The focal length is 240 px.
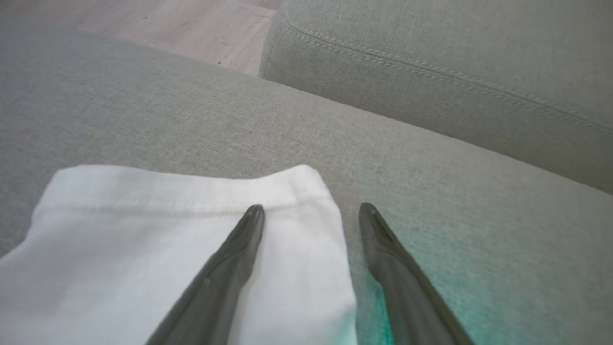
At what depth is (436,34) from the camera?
8.29 inches

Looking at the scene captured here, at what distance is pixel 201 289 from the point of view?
6.7 centimetres

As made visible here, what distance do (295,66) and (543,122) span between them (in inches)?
9.58

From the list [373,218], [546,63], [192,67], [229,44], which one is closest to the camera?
[373,218]

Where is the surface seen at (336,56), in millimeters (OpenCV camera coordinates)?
(30, -134, 233)

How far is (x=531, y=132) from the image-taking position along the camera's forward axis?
0.21m

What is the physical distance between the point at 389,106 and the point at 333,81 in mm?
63

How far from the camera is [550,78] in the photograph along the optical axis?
0.645 ft

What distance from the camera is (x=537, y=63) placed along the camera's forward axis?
7.84 inches

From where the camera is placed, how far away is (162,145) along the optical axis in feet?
0.39

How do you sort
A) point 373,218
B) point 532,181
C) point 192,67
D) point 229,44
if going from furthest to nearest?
point 229,44
point 192,67
point 532,181
point 373,218

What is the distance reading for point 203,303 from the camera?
63mm

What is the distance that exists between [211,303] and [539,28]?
0.33m

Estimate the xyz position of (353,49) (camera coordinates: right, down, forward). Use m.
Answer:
(0.044, -0.137, 0.225)

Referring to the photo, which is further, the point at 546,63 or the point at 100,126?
the point at 546,63

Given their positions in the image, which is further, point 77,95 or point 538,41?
point 538,41

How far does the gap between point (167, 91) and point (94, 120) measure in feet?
0.14

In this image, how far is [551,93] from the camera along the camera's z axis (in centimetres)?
19.6

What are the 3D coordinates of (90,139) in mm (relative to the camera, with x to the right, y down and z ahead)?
(-117, -28, 124)

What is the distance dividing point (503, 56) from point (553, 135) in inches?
3.36

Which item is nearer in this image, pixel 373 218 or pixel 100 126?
pixel 373 218

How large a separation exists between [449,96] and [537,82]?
7.3 centimetres

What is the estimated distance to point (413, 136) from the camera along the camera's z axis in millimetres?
140
